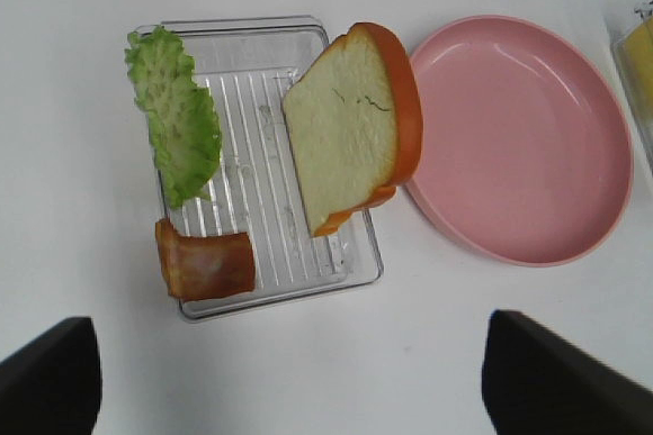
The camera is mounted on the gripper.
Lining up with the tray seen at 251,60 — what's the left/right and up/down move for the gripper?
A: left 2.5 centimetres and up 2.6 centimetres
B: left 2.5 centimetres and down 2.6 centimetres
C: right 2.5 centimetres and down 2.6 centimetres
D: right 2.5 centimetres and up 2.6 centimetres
A: left 2.5 centimetres and up 2.6 centimetres
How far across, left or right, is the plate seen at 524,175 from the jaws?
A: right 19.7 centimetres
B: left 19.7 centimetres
A: right 19.7 centimetres
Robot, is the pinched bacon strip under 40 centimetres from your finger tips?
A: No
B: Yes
B: Yes
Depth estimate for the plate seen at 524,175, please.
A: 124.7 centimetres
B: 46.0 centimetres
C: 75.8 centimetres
B: 46.0 centimetres
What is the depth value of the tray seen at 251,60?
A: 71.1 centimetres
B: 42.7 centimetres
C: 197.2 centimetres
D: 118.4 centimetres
B: 42.7 centimetres
